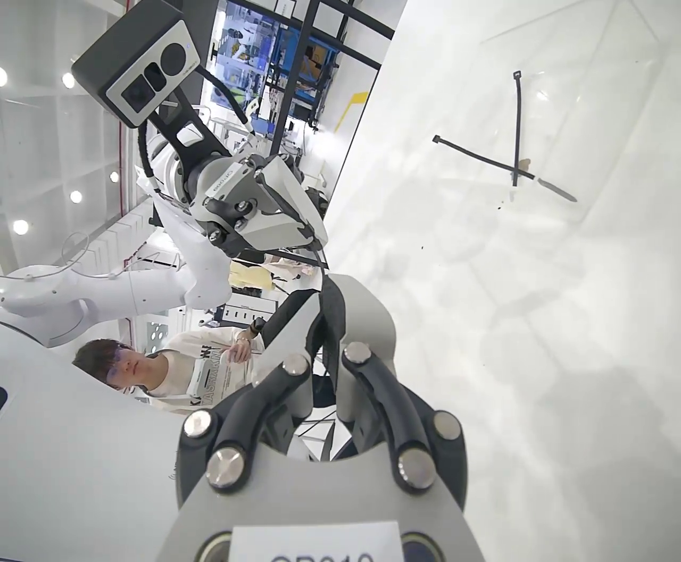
Operator: Of the two, point x=433, y=389 and point x=550, y=327, which is closest to the camera?
Robot: point x=550, y=327
Operator: Ranking point x=417, y=50 and point x=514, y=286 by distance from the camera, which comes out farther?
Robot: point x=417, y=50
Operator: I want the one farther from the camera, point x=363, y=430 or point x=588, y=283.
Robot: point x=588, y=283
Operator: 110 mm — is point x=497, y=209 closer than that to the camera? Yes or no?
Robot: no
Operator: How much is the distance from point x=433, y=389 to point x=363, y=430, in mm?
Robot: ~138 mm
